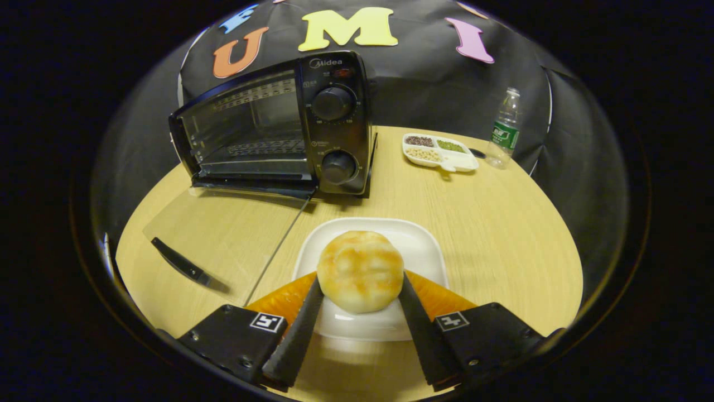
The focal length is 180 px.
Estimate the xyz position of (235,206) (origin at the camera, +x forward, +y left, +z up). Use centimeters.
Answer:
(24.8, 20.6, -0.4)

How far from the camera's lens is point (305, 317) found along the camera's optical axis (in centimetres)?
8.0

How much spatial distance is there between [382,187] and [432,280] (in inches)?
6.71

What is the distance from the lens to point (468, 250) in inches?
6.91

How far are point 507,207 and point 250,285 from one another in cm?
39.1

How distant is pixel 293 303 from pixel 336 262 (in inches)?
1.76

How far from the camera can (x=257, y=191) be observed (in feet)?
0.769

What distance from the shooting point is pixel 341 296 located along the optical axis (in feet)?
0.342

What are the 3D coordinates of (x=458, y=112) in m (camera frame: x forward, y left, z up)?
(0.471, -0.351, 0.364)

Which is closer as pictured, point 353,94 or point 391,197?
point 353,94

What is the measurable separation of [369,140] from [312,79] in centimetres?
10.1

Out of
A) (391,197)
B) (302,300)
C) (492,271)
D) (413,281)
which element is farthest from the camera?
(391,197)

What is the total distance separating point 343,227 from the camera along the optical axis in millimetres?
210

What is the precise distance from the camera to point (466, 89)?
0.404 metres

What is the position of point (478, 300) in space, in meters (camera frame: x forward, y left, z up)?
(0.126, -0.125, -0.112)

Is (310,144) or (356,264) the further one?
(310,144)

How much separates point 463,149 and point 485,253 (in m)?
0.284

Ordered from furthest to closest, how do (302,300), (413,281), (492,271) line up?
(492,271)
(413,281)
(302,300)

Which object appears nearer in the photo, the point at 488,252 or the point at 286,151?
the point at 488,252

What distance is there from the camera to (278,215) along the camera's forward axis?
233mm

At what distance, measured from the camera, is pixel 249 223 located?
0.220m

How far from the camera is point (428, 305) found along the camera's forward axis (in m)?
0.085

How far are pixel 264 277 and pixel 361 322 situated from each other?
0.381ft
